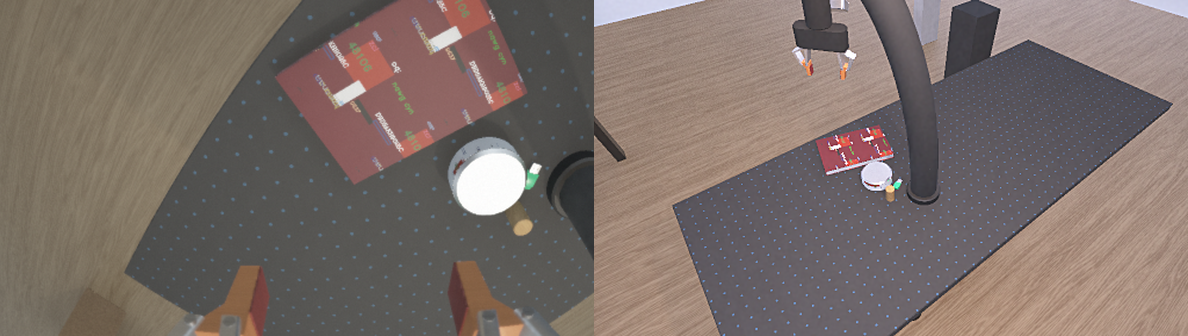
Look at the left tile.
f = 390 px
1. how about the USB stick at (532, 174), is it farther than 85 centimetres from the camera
nope
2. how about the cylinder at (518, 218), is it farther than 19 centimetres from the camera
yep
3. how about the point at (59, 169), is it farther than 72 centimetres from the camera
yep
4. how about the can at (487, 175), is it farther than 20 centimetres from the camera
yep
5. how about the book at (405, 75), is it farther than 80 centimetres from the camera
nope
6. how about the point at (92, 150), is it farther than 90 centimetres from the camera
yep
